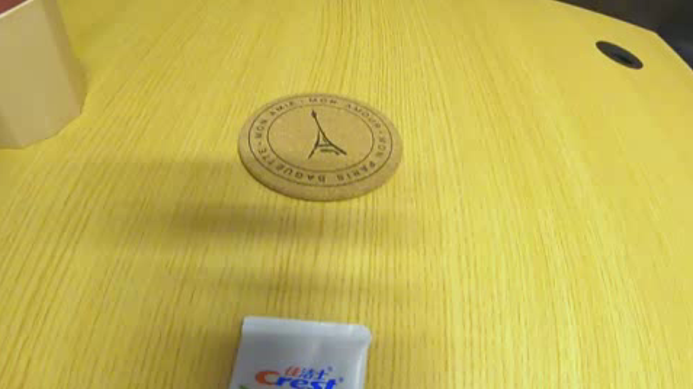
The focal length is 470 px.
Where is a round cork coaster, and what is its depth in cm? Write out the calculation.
Position in the image: (317, 144)
Edges: (238, 147), (398, 147)
Size in the image = 398 − 238 = 160 px
Actual size ≈ 9.2 cm
Distance = focal length × actual size ÷ size in the image = 470 × 9.2 ÷ 160 = 27.0 cm
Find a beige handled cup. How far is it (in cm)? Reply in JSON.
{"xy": [6, 60], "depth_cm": 20.3}
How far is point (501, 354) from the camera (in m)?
0.19
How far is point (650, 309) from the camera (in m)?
0.20
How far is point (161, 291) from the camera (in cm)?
20.5
